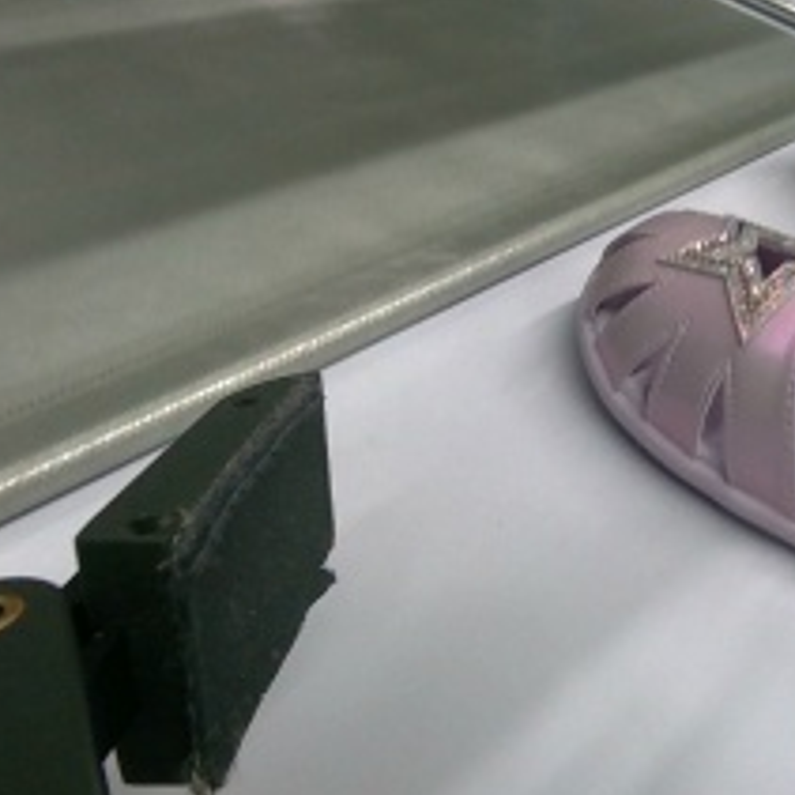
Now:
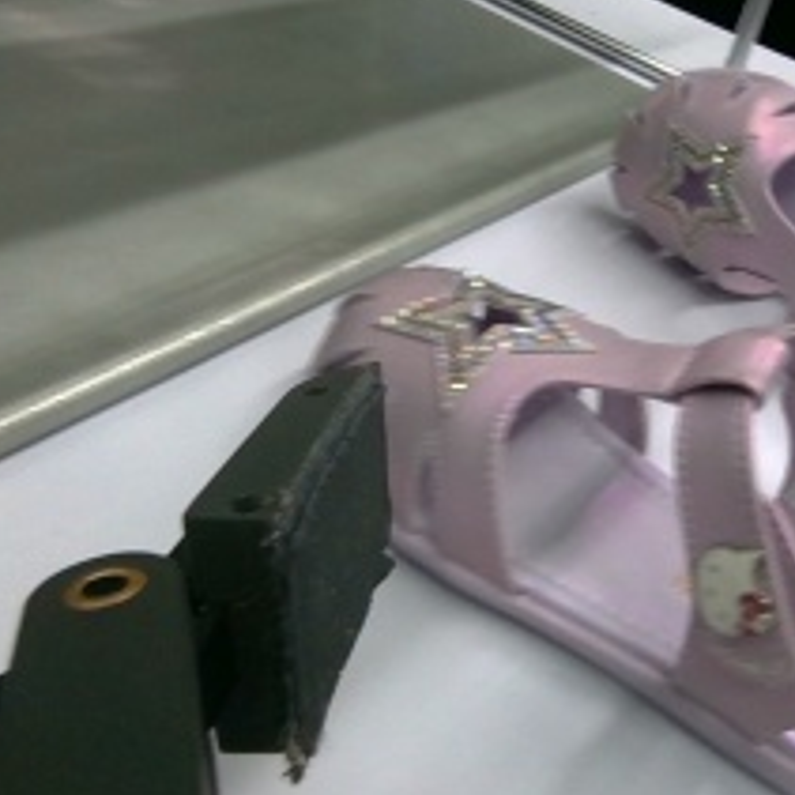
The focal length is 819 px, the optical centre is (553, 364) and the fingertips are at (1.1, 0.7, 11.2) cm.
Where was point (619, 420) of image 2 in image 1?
out of view
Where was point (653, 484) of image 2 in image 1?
out of view
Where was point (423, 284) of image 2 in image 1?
[696, 225]
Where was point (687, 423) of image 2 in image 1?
out of view
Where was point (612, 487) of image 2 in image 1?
out of view
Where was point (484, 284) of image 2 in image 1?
[753, 228]
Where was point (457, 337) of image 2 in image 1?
[747, 273]
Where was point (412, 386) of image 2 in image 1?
[703, 318]
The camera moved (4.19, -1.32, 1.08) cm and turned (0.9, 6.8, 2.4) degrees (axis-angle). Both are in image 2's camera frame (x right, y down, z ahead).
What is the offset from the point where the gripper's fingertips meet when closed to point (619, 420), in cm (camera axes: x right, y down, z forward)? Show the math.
Match in image 1: out of view, so can't triangulate
Depth ≈ 21.4 cm
Right of the camera = (x - centre x) × depth / focal length = (619 - 553) × 21.4 / 819 = 1.7 cm
Down from the camera = (y - centre y) × depth / focal length = (420 - 364) × 21.4 / 819 = 1.5 cm
From the fingertips = (right, down, depth) - fingertips = (1.7, 1.5, 21.4) - (1.1, 0.7, 11.2) = (0.6, 0.8, 10.2) cm
Between the fingers? no
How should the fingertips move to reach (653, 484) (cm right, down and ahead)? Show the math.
Match in image 1: out of view, so can't triangulate
Depth ≈ 20.6 cm
Right of the camera = (x - centre x) × depth / focal length = (653 - 553) × 20.6 / 819 = 2.5 cm
Down from the camera = (y - centre y) × depth / focal length = (484 - 364) × 20.6 / 819 = 3.0 cm
From the fingertips = (right, down, depth) - fingertips = (2.5, 3.0, 20.6) - (1.1, 0.7, 11.2) = (1.4, 2.3, 9.4) cm
Between the fingers? no
